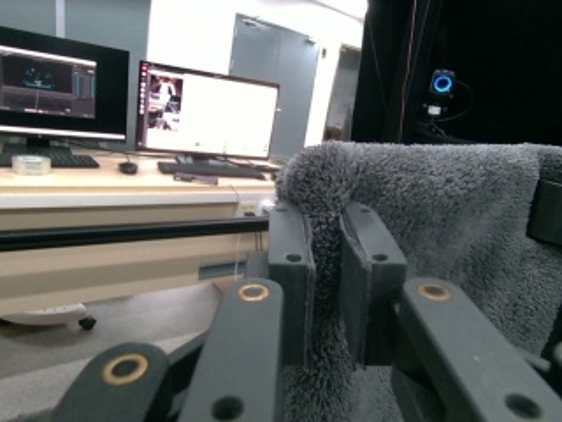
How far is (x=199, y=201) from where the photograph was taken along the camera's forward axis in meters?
1.349

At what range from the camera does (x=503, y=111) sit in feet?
3.986

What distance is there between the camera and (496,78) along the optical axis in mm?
1226

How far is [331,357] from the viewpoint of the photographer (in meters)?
0.120

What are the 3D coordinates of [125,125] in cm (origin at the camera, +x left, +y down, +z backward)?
(63.2, -34.6, -154.3)

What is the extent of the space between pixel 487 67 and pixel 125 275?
1412mm

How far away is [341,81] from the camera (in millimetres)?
6096

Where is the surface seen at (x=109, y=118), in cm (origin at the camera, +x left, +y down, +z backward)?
(67.8, -36.5, -150.1)

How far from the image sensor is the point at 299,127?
5673 mm

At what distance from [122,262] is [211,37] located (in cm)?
378.0

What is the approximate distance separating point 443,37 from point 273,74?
13.332 ft

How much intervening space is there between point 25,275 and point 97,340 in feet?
1.773

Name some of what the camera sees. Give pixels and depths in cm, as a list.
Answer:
- desk [83,189]: 115.3 cm

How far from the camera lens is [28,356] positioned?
4.709ft

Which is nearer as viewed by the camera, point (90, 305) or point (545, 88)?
point (545, 88)

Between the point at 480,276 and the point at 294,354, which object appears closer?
the point at 294,354

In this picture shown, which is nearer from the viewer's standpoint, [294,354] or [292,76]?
[294,354]

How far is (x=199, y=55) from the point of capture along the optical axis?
4.376 m
